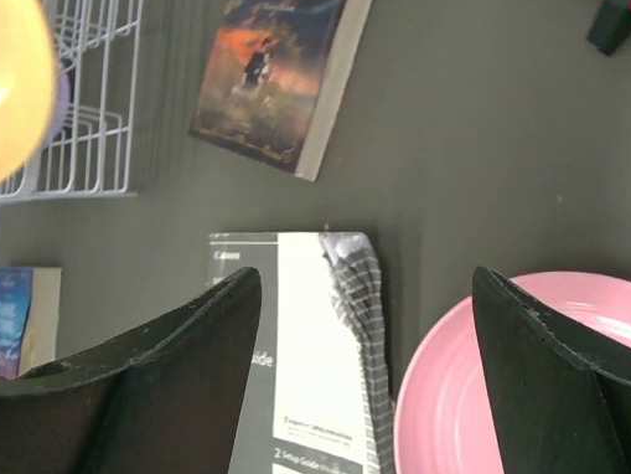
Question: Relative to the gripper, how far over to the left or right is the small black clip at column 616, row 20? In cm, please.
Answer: right: 12.3 centimeters

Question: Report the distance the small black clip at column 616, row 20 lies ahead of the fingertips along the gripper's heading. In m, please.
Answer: around 0.145 meters

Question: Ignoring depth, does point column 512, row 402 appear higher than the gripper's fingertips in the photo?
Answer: no

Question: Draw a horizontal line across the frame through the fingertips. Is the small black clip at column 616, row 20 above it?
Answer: yes

